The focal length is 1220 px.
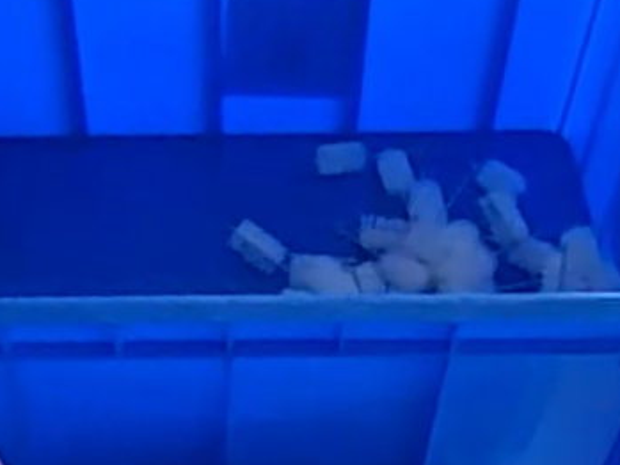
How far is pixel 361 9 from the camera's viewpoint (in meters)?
0.965

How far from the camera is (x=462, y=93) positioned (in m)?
1.028

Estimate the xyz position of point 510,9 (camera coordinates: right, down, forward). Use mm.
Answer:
(152, -171, 975)

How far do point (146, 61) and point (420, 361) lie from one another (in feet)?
1.507

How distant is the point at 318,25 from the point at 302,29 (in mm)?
13

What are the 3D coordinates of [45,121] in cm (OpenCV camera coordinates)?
(-22.4, -9.4, 102.5)

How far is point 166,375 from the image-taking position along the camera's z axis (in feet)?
2.072

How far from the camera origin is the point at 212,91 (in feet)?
3.324

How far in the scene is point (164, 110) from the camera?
1024 mm

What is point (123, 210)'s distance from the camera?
1033 millimetres

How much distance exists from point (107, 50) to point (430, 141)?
281 millimetres

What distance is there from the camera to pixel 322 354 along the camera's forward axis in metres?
0.620

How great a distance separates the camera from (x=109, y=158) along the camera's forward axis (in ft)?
3.403

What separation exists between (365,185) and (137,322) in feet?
1.448

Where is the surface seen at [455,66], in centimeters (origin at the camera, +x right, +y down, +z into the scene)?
(11.5, -13.2, 101.1)

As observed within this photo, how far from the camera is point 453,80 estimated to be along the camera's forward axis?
3.345 ft

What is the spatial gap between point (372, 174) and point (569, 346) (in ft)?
1.326
